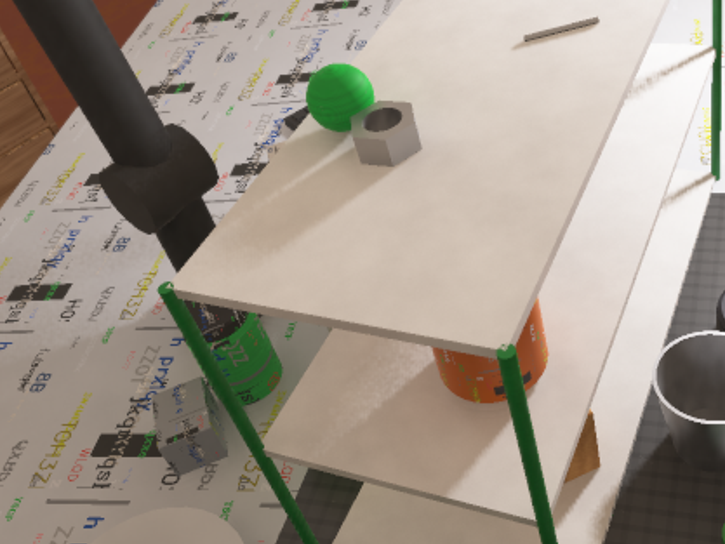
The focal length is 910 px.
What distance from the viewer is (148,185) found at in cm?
82.0

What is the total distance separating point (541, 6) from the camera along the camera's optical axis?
25.43 inches

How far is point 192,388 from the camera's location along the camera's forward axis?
0.844 m

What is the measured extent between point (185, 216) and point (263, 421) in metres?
0.201

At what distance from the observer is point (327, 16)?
1409 mm

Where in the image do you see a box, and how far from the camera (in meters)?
(188, 426), 0.812 meters

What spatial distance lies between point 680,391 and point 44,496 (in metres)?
0.565

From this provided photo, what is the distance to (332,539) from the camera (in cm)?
74.2

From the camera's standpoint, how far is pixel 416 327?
0.448 meters

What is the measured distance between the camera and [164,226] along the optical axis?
2.841 feet

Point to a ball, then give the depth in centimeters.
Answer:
[338,96], 55.8 centimeters

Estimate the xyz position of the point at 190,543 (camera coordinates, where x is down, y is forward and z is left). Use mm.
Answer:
(219, 766, 137)

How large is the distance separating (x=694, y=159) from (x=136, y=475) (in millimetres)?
647

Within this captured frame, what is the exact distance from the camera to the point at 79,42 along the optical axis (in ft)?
2.482

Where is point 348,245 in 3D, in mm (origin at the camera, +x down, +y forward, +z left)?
(-15, 506, 7)
